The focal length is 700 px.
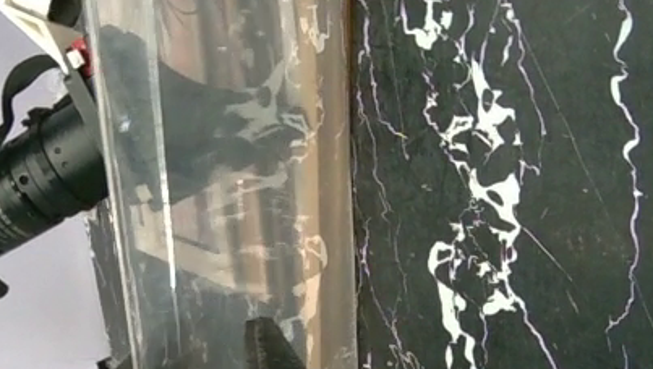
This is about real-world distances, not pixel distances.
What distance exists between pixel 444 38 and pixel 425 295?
0.424ft

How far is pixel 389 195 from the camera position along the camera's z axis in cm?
37.7

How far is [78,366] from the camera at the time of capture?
0.844 metres

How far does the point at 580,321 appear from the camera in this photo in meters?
0.299

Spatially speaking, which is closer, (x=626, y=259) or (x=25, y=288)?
(x=626, y=259)

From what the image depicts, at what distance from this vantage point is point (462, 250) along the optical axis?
344 millimetres

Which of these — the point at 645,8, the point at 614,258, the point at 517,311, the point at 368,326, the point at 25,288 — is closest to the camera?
the point at 645,8

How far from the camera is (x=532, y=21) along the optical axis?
294 mm

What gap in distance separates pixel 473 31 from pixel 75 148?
210 mm

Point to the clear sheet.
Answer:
[239, 97]

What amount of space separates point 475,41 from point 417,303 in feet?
0.453

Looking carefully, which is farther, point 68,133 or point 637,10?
point 68,133

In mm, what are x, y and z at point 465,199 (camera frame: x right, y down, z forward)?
(64, 8, 336)

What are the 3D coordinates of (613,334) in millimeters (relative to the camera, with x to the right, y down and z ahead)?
(113, 60, 287)

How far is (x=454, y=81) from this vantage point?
0.331 m

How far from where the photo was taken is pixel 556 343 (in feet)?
1.015

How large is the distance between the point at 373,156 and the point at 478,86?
0.080m

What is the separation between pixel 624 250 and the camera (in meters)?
0.279
